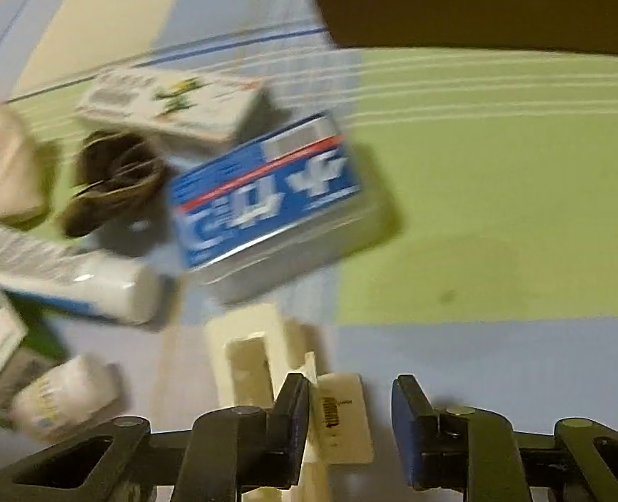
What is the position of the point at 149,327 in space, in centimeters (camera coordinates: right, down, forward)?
(-7.4, 3.5, 23.8)

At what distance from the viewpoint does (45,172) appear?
316 millimetres

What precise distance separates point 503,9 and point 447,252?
0.398 ft

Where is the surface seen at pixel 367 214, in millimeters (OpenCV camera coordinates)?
(23, -14, 207)

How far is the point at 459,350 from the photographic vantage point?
192mm

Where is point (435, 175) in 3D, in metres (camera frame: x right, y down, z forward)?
(0.055, -0.033, 0.228)

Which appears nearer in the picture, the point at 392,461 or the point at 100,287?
the point at 392,461

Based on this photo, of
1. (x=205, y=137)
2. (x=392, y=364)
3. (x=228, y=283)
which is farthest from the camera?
(x=205, y=137)

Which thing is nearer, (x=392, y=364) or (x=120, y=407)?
(x=392, y=364)

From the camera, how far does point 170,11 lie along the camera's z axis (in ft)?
1.142

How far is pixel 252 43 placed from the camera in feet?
0.996

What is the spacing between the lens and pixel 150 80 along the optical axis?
0.918 ft

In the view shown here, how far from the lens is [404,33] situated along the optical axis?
0.843 feet

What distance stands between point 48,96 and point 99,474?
35.8 centimetres

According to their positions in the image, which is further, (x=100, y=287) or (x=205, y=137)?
(x=205, y=137)

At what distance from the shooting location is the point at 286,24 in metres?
0.302

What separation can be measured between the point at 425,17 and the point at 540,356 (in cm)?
16.9

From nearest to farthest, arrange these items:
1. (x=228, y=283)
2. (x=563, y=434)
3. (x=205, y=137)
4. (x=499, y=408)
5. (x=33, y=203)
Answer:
(x=563, y=434) → (x=499, y=408) → (x=228, y=283) → (x=205, y=137) → (x=33, y=203)

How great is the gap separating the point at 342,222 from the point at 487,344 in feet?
0.237

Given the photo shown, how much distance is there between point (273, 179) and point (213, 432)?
0.139 m

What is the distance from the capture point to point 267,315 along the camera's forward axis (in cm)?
17.0

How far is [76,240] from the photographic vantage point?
0.911ft

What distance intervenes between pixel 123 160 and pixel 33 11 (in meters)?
0.324
